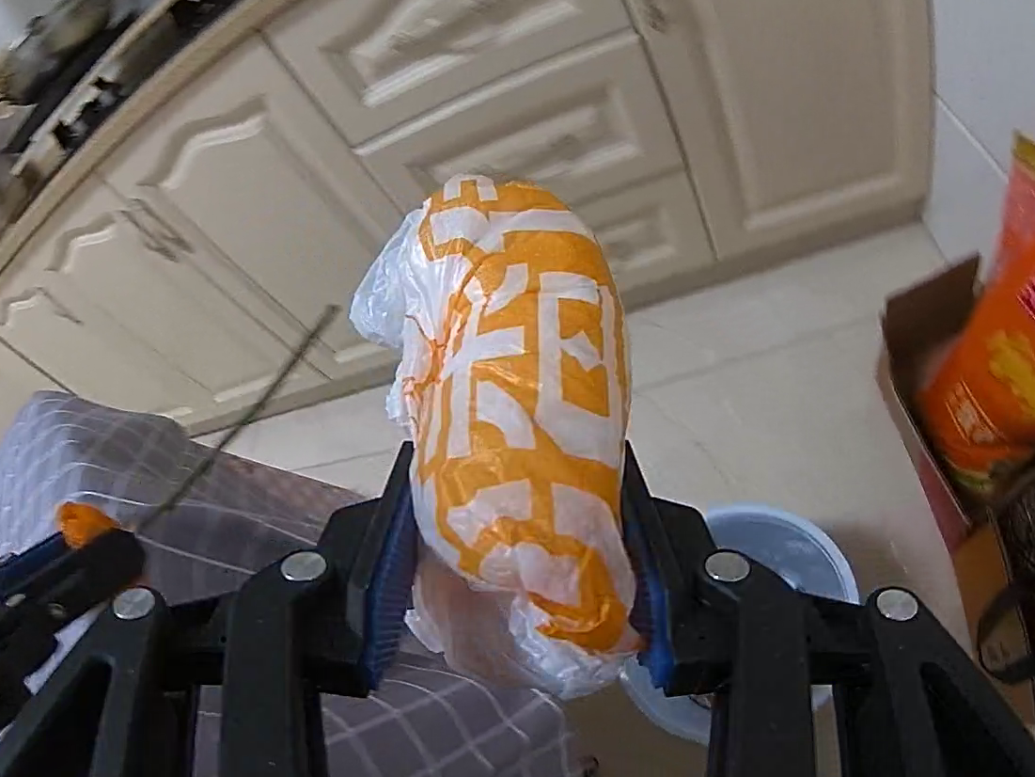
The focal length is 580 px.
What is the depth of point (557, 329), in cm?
10.7
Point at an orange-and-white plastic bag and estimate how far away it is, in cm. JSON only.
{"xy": [493, 291], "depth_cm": 11.7}
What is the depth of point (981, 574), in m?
0.448
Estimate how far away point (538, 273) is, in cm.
11.9
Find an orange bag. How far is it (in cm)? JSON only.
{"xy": [984, 414], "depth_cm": 50.7}
